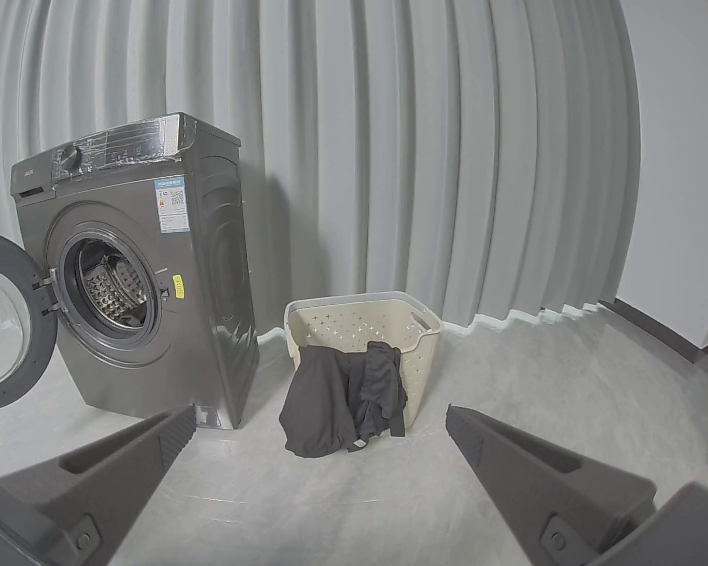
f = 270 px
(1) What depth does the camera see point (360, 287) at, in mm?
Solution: 1181
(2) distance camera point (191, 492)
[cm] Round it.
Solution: 50
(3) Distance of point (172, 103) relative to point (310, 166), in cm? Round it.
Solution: 63
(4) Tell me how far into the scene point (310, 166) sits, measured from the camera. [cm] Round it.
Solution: 100
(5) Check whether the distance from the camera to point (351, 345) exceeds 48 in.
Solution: No.
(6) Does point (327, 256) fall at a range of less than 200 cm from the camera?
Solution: Yes.
